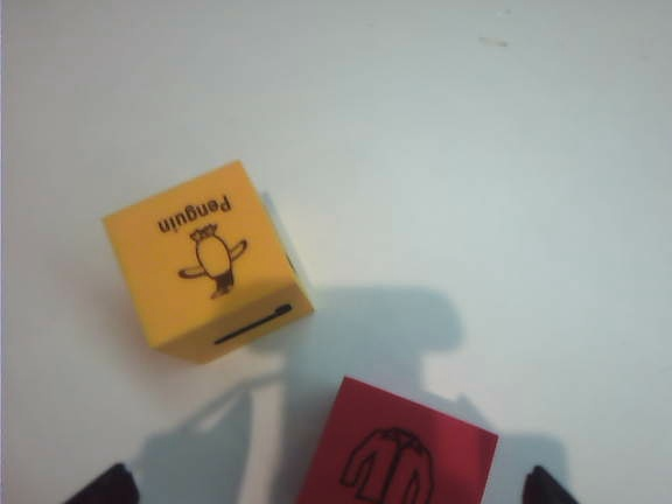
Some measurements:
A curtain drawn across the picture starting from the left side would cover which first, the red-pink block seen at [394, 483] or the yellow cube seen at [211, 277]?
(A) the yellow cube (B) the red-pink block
(A)
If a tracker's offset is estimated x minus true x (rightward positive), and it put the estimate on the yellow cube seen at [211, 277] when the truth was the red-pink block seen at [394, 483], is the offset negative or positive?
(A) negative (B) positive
(A)
